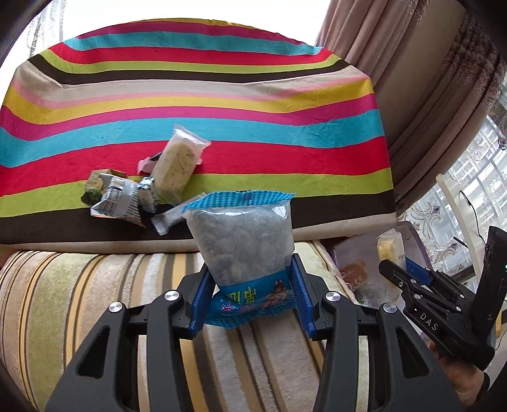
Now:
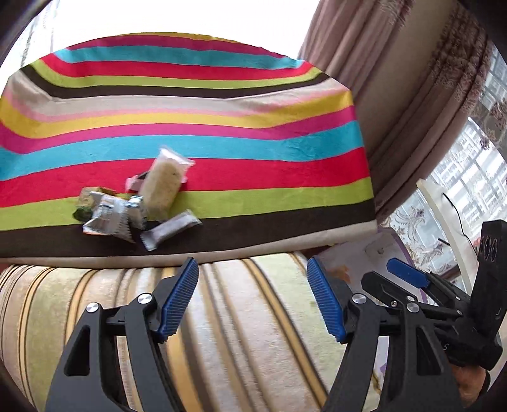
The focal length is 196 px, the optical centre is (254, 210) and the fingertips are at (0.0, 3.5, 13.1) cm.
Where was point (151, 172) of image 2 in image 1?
[164, 153]
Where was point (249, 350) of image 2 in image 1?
[264, 348]
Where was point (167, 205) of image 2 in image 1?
[180, 188]
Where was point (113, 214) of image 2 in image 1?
[122, 196]
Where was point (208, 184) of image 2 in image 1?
[225, 167]
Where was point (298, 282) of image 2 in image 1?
[319, 273]
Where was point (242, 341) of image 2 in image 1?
[257, 339]
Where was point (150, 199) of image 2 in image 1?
[162, 181]
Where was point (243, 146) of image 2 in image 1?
[262, 130]
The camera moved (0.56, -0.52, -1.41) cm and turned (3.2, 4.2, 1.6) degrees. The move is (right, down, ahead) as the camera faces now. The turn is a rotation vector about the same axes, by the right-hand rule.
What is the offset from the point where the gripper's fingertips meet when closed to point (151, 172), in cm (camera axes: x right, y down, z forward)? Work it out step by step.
Match in image 1: (164, 153)
Lens distortion: too large to triangulate
Depth by eye: about 20.4 cm
Right of the camera: about -12.1 cm
Down from the camera: about -4.5 cm
Offset = (right, down, depth) - fingertips = (-12.1, -4.5, 20.4) - (0.0, 3.5, 13.1) = (-12.1, -8.0, 7.3) cm
Between the fingers? no
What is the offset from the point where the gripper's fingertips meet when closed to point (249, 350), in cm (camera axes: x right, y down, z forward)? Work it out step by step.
Match in image 1: (264, 348)
Lens distortion: too large to triangulate
Depth by eye: about 11.3 cm
Right of the camera: about -0.3 cm
Down from the camera: about 9.9 cm
Offset = (right, down, depth) - fingertips = (-0.3, 9.9, 11.3) - (0.0, 3.5, 13.1) = (-0.3, 6.4, -1.8) cm
Between the fingers? no
